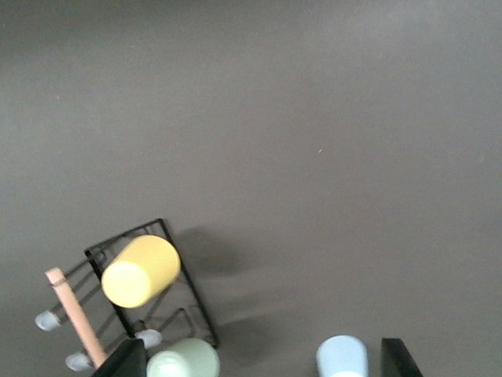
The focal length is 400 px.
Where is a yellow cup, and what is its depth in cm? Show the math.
Location: (146, 267)
Opposite edges: (121, 252), (160, 291)
Apparent size = √((160 − 121)² + (291 − 252)²) = 55 px
Actual size ≈ 6.7 cm
Depth = focal length × actual size / apparent size = 400 × 6.7 / 55 = 48.7 cm
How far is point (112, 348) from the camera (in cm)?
66.0
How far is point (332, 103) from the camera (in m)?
0.55
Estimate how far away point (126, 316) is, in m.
0.65
